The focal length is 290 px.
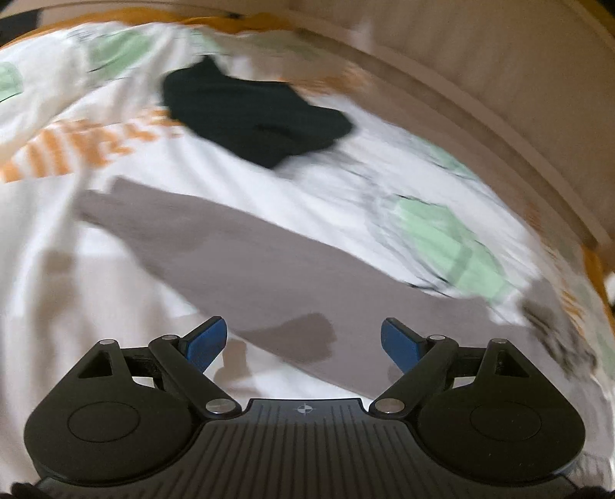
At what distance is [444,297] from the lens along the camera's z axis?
28.0 cm

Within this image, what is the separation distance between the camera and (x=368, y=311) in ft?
0.693

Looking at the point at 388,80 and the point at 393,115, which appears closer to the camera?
the point at 393,115

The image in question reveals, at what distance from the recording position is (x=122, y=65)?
27.9 cm

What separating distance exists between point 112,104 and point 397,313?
39.0cm

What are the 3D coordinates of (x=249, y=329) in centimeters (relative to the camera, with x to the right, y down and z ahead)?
(-3.2, 4.4, 16.5)

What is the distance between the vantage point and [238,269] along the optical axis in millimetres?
190

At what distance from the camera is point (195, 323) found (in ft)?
0.508

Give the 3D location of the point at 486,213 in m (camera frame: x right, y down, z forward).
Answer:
(0.405, -0.093, 0.533)

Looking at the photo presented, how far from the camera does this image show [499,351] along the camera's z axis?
0.076m

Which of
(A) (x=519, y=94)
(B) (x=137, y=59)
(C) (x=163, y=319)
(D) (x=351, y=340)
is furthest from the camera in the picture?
(A) (x=519, y=94)

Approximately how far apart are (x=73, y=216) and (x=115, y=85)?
23.4cm

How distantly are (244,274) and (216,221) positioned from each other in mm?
52

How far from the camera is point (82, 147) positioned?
0.649 ft

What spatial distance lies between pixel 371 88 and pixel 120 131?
908 millimetres

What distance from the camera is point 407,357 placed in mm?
108

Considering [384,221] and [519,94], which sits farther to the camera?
[519,94]

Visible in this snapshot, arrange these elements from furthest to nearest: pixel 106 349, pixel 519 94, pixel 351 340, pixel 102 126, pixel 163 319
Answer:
pixel 519 94, pixel 102 126, pixel 351 340, pixel 163 319, pixel 106 349

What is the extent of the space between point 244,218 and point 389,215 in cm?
19.9

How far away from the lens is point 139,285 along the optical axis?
6.03 inches

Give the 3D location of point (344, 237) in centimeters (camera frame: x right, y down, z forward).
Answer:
(4.0, -1.8, 27.3)

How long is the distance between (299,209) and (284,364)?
6.31 inches

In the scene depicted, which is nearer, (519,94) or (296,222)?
(296,222)
